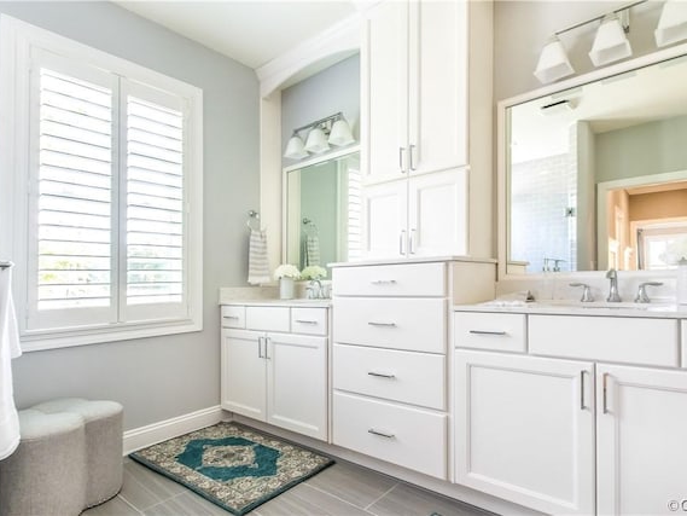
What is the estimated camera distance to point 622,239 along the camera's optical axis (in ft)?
6.22

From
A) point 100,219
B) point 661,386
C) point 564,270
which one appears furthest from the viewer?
point 100,219

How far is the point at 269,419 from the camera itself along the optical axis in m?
2.65

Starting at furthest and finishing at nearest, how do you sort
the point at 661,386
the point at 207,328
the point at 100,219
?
the point at 207,328 → the point at 100,219 → the point at 661,386

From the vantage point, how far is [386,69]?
7.87 feet

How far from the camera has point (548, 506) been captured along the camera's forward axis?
1.56 metres

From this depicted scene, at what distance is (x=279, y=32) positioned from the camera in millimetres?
2903

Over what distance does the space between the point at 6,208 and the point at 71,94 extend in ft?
2.42

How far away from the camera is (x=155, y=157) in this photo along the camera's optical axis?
275 centimetres

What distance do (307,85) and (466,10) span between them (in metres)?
1.60

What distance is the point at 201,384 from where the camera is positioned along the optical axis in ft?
9.75

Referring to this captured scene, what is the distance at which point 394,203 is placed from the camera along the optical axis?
94.2 inches

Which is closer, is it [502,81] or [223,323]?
[502,81]

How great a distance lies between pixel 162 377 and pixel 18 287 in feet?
3.24

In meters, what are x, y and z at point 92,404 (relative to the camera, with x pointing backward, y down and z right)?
(-2.15, 0.75, -1.28)

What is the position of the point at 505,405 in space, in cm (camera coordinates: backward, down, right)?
(-169, 61, 67)

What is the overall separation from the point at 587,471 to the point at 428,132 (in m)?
1.70

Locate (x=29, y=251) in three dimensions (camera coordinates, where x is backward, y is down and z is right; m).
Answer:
(-2.23, -0.03, -1.64)

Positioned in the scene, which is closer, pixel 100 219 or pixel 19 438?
pixel 19 438

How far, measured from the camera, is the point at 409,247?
2.28 meters

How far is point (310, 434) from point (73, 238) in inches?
68.6

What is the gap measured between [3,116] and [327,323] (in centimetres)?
199
